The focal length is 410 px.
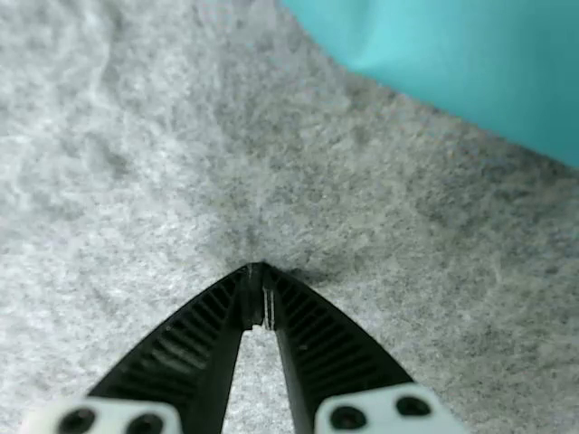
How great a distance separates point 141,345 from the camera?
9.2cm

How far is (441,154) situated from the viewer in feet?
0.386

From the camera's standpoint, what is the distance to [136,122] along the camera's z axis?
0.112 metres

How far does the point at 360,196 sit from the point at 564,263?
74 mm

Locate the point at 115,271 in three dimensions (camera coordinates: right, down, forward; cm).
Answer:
(-5.5, 2.1, 14.0)

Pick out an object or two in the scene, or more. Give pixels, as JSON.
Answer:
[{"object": "teal shirt", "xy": [470, 64]}]

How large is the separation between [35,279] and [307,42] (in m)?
0.118

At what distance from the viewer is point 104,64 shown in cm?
10.4

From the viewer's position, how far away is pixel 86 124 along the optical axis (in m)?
0.112

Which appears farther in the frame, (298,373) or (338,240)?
(338,240)

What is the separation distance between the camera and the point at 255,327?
0.148 metres

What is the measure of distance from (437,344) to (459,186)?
0.226 ft

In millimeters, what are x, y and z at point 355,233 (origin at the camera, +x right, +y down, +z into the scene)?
(25, 7, 133)

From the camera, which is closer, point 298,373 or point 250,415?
point 298,373

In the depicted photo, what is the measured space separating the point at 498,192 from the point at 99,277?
0.132m

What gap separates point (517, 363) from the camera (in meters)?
0.164

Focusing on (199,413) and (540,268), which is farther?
(540,268)

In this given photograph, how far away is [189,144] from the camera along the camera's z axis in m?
0.115
